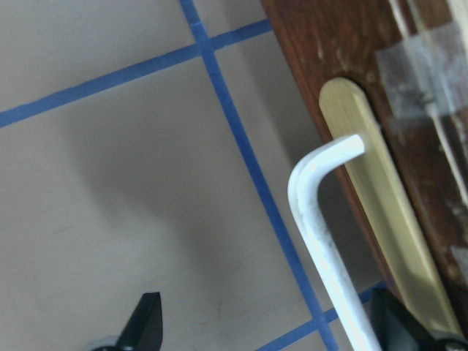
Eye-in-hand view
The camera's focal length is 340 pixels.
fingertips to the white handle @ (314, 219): 1.8 centimeters to the right; 4.4 centimeters up; 2.4 centimeters back
